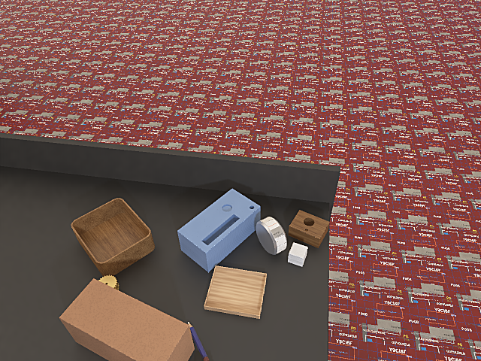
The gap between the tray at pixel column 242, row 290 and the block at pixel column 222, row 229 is 0.2 inches.
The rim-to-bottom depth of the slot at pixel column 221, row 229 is 1.0 inches.
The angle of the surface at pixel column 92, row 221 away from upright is 0°.
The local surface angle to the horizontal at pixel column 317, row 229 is 0°.
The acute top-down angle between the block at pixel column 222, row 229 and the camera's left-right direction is 48°.
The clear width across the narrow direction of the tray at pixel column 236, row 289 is 3.9 inches.
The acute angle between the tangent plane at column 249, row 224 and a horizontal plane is 90°.
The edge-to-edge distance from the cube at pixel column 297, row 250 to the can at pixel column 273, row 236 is 0.4 inches.
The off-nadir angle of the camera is 47°.
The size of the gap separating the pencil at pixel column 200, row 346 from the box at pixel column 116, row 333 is 0.2 inches.
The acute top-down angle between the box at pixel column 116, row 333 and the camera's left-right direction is 26°.
